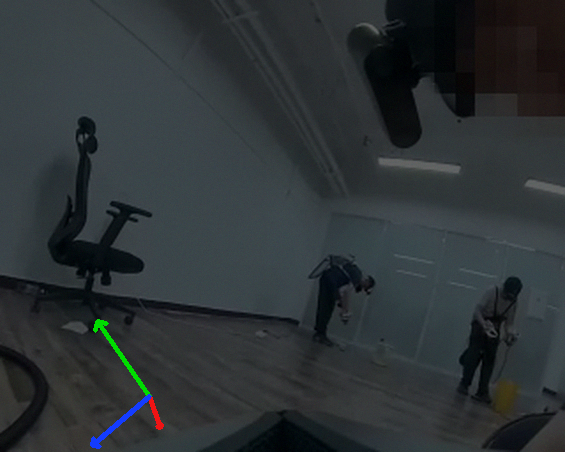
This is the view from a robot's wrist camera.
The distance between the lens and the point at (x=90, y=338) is 1.09 metres.
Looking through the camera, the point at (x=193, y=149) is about 2.64 metres away.
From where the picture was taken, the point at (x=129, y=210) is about 1.54 metres away.
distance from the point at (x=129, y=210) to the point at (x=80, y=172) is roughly 0.39 metres
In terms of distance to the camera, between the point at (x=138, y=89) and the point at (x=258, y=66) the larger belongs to the point at (x=258, y=66).
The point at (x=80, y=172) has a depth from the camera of 1.39 metres.
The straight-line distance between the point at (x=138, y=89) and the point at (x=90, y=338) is 1.97 metres.
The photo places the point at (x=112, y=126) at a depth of 1.88 metres.
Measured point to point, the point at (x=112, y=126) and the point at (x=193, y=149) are 0.87 metres apart.
